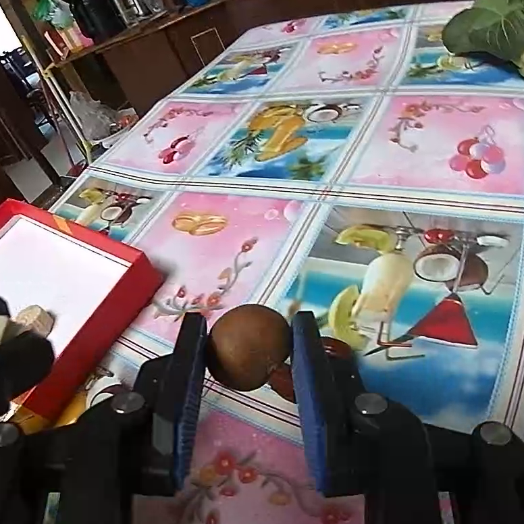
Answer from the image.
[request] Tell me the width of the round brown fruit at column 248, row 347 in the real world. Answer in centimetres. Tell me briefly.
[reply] About 2.6 centimeters across.
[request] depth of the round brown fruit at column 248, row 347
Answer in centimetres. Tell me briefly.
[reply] Maybe 11.0 centimeters.
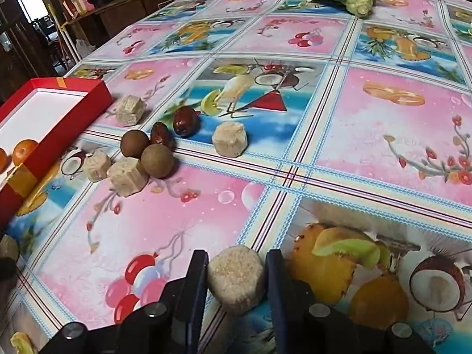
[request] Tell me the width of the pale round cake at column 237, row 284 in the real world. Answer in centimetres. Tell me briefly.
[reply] About 2.5 centimeters across.
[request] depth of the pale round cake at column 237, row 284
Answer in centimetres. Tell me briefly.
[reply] Maybe 10.1 centimeters.
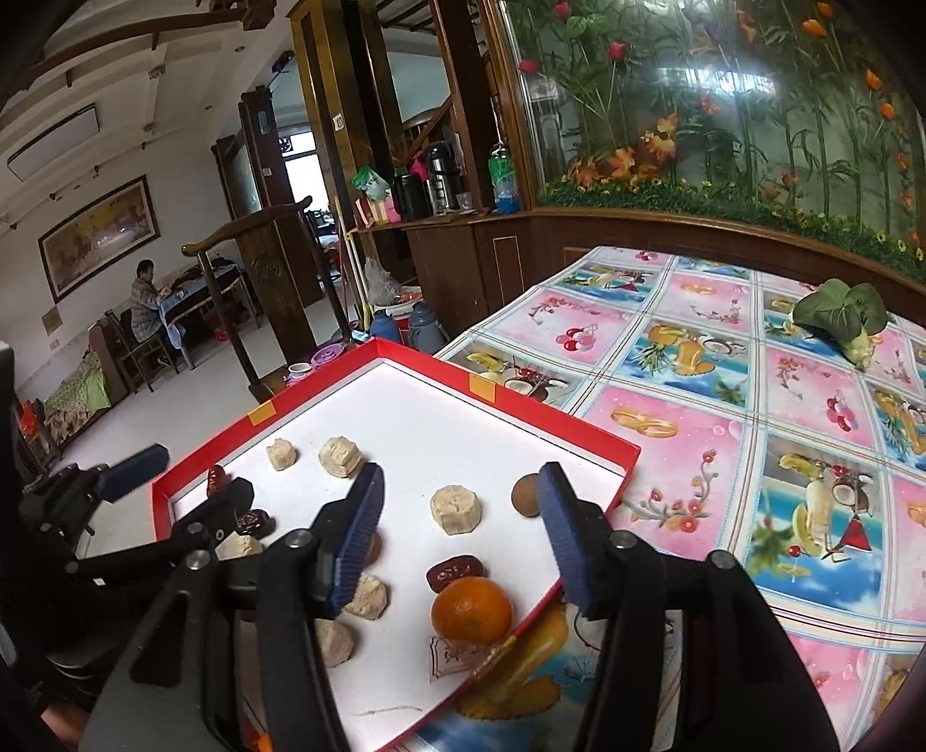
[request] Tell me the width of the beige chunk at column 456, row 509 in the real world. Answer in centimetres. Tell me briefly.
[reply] About 2.8 centimeters across.
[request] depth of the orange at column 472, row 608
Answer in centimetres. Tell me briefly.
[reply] Maybe 12.7 centimeters.
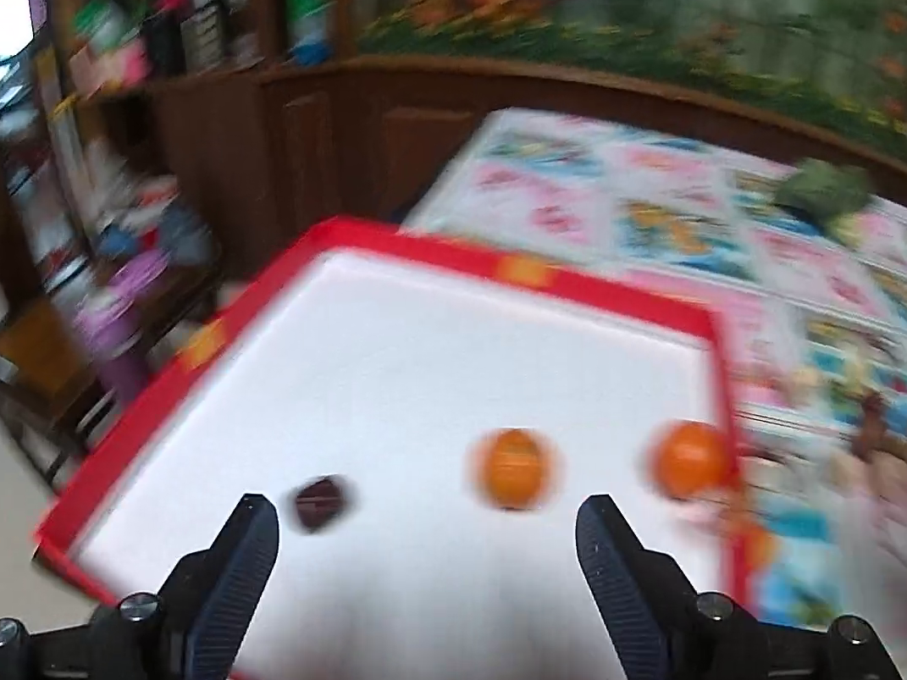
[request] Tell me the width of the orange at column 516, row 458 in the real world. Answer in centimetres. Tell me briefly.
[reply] About 3.1 centimeters across.
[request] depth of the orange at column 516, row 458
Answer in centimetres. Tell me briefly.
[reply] Maybe 19.6 centimeters.
